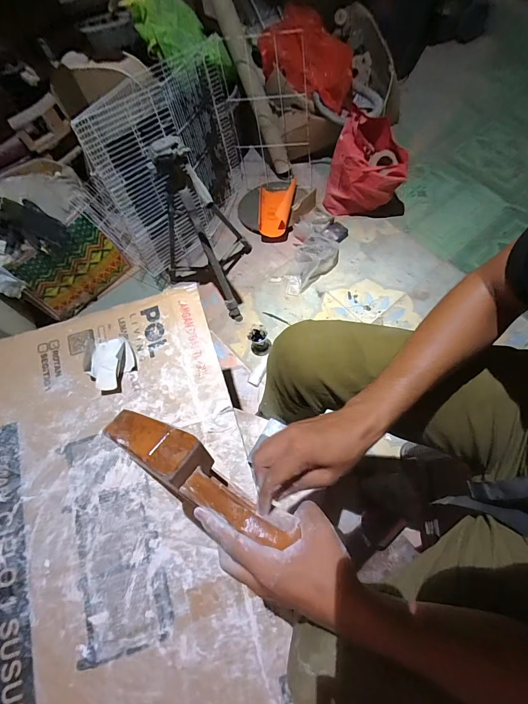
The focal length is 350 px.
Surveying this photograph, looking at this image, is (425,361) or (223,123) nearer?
(425,361)

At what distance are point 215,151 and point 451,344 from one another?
1.24 metres

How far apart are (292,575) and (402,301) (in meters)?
1.08

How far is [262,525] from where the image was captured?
1.059 ft

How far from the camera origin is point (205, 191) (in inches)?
34.49

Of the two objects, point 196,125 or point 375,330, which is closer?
point 375,330

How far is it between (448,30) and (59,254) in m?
1.93

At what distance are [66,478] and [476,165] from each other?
5.733ft

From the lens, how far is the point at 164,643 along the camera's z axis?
1.711 feet

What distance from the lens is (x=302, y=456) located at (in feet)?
1.11

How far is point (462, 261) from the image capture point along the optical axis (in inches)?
48.95

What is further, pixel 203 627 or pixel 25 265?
pixel 25 265

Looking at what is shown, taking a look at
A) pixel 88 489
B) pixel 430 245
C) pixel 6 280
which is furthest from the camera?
pixel 430 245

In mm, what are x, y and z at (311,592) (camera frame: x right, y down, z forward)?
(42, 209, 282)

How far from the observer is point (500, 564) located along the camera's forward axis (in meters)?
0.35

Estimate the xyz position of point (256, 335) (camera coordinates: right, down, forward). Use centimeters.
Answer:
(-1.8, -4.9, 116.8)

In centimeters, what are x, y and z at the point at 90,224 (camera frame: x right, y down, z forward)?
(-54.2, -39.4, 118.6)

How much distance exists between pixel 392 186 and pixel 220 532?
50.54 inches

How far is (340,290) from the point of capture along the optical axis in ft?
4.09

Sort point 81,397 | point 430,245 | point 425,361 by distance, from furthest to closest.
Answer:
point 430,245 → point 81,397 → point 425,361

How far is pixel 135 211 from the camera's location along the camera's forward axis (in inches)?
44.13

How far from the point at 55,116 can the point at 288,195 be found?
80.1cm

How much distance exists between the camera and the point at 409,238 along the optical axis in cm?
131.9
